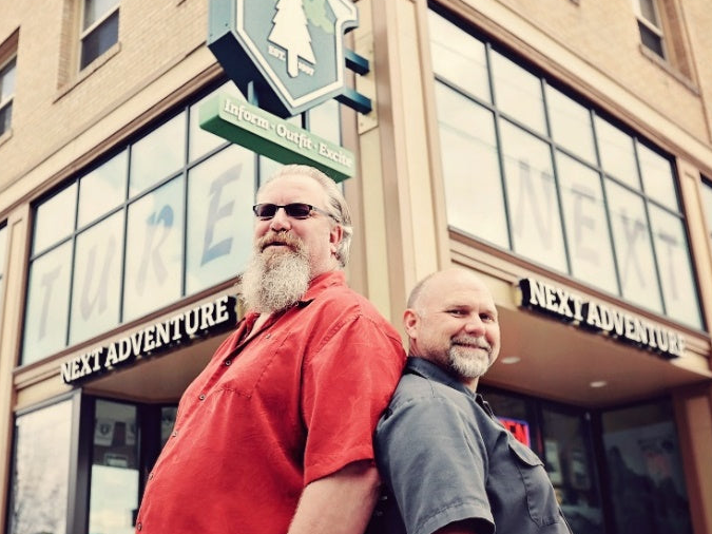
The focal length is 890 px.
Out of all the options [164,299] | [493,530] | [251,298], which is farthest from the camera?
[164,299]

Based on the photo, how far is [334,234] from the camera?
94.8 inches

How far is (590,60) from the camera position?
11.3 metres

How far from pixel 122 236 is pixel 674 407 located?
7.25 meters

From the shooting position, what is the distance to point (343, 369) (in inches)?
74.0

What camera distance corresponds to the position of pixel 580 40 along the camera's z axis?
37.1 ft

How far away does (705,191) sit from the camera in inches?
510

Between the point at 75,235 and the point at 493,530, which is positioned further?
the point at 75,235

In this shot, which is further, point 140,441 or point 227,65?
point 140,441

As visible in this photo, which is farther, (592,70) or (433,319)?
(592,70)

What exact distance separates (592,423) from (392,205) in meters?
6.11

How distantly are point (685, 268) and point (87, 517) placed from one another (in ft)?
26.5

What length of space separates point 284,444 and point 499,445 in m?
0.47

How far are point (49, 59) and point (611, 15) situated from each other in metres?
8.08

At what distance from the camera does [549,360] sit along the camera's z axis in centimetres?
1039

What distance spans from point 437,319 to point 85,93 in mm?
10755

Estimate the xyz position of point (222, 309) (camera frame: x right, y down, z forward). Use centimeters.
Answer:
(-126, 40, 823)

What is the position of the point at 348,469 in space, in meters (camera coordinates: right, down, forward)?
(-0.02, 0.40, 1.76)

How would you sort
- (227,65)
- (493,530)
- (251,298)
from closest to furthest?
(493,530) < (251,298) < (227,65)

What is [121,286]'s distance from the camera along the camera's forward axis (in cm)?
1037

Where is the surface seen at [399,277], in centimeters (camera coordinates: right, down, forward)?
(35, 8, 755)

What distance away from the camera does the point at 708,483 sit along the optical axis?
1105 centimetres

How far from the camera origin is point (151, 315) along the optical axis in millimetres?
9690
